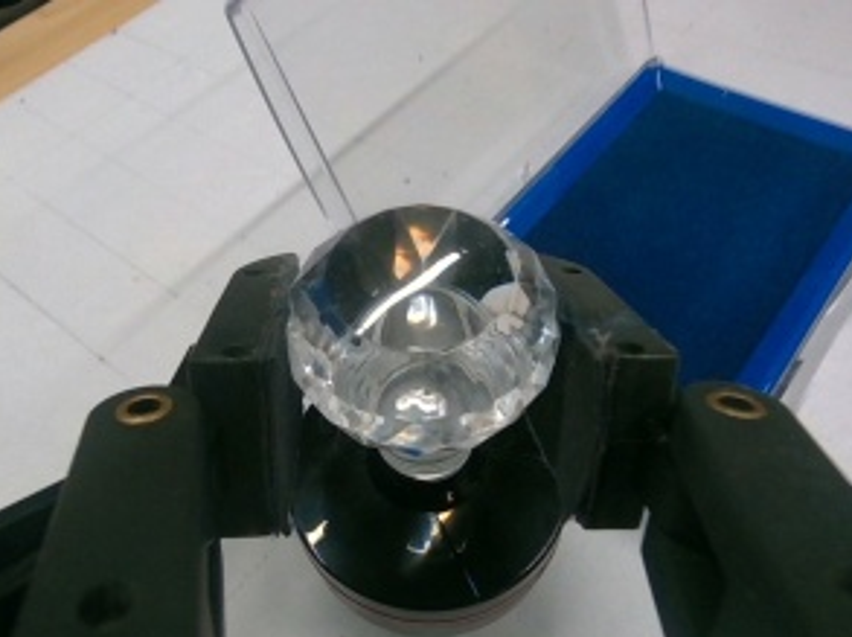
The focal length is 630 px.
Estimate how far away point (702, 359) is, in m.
0.153
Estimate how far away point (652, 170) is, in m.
0.190
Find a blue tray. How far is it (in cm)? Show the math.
Position in the image: (716, 196)
Opposite edges: (585, 132), (837, 289)
Size in pixels = sqrt((837 - 585)^2 + (289 - 132)^2) = 297 px
Real size ≈ 8.3 cm
Depth = focal length * real size / size in pixels = 630 * 8.3 / 297 = 17.6 cm
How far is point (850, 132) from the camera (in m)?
0.187
